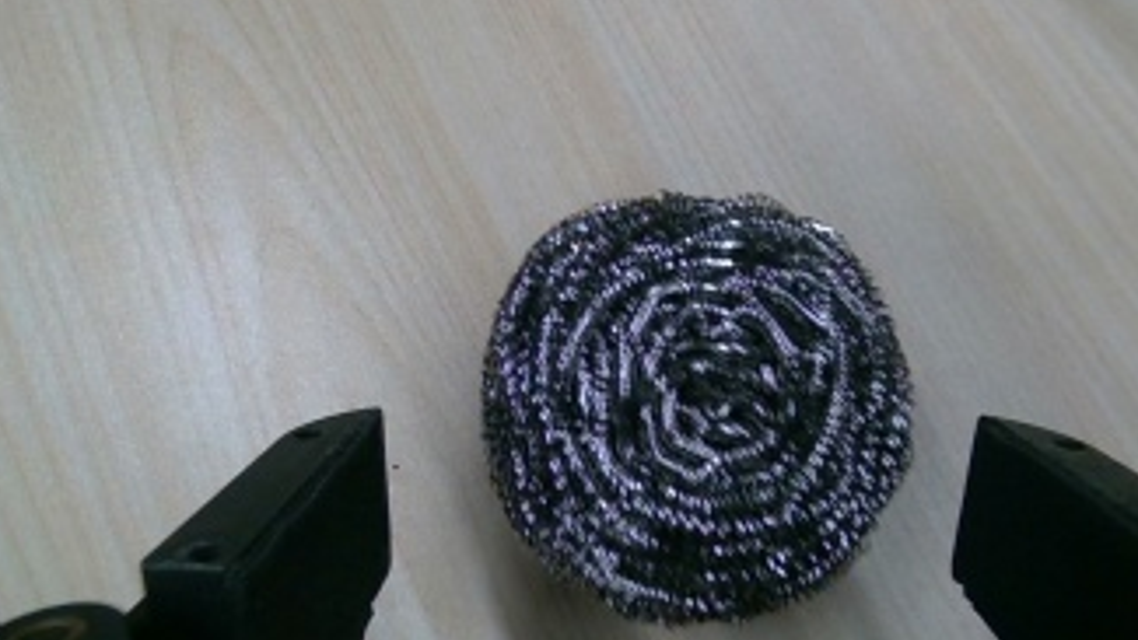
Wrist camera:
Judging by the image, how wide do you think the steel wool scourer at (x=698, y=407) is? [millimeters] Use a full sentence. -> The steel wool scourer at (x=698, y=407) measures 58 millimeters across.
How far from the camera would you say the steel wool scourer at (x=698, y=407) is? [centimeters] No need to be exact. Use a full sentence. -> In camera coordinates, the steel wool scourer at (x=698, y=407) has a depth of 10 centimeters.
